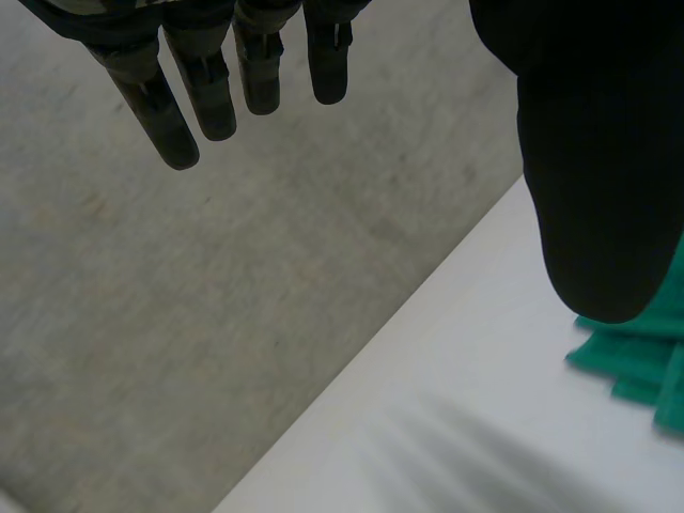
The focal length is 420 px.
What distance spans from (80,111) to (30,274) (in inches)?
8.85

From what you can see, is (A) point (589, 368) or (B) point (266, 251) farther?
(B) point (266, 251)

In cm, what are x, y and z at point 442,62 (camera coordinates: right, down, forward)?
(16.9, -33.5, 70.6)

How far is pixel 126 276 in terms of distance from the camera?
565 millimetres

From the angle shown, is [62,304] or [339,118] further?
[339,118]

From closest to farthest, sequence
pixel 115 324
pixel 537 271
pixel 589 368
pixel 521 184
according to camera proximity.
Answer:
1. pixel 589 368
2. pixel 537 271
3. pixel 115 324
4. pixel 521 184

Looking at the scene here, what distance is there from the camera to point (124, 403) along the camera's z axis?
1.831ft

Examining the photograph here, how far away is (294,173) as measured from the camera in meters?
0.632

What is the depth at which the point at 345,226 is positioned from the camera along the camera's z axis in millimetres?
649

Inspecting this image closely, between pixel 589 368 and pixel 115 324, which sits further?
pixel 115 324

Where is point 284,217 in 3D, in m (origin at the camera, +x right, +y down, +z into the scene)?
(-0.087, -0.063, 0.625)

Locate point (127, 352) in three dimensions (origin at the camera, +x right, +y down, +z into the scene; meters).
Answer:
(-0.290, 0.124, 0.562)

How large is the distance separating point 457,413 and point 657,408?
15.3cm

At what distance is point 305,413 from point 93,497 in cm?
29.3

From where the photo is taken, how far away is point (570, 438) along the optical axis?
28.2 cm

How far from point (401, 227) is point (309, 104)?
0.781 feet

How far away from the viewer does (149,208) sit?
1.892ft

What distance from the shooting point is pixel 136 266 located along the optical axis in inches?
22.41

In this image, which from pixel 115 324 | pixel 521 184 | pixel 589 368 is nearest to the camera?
pixel 589 368

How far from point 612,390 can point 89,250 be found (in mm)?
599

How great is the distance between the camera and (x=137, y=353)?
1.853 ft

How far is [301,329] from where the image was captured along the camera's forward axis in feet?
2.048

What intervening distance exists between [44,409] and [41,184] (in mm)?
292
